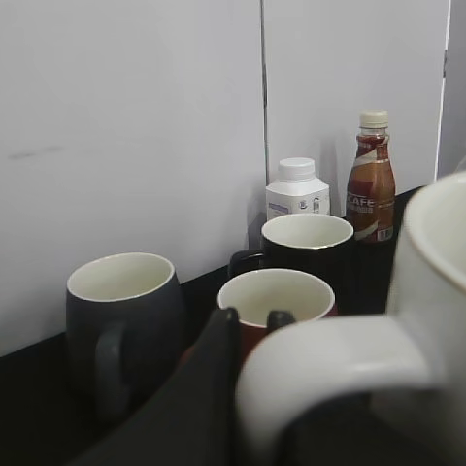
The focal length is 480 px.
Query: What distance is the handle seen at [112, 390] from the camera at? Answer in metres.
Result: 0.295
Query: How far should the jaws open to grab the bottle seen at [371, 189]? Answer in metres.
Result: 0.051
Query: The bottle seen at [371, 189]: how long? Answer in metres.
Result: 0.156
Query: Let's figure out how wide the cup seen at [125, 308] is. Answer in metres.
Result: 0.082
Query: distance from camera to the bottle seen at [371, 189]? Answer in metres.
Result: 0.565
